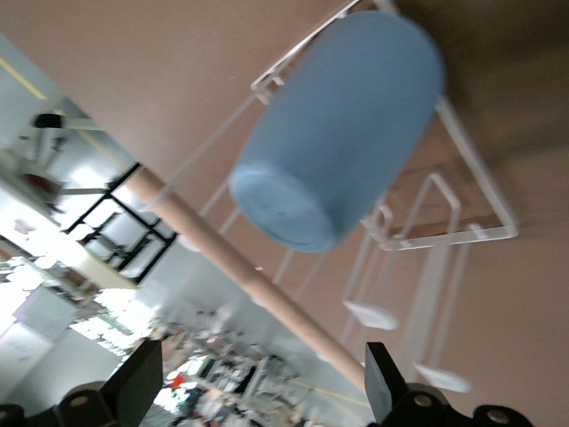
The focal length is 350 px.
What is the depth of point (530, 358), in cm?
43.2
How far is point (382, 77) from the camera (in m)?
0.17
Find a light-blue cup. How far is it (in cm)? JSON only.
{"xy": [342, 128], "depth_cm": 15.6}
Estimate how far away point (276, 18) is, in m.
0.24
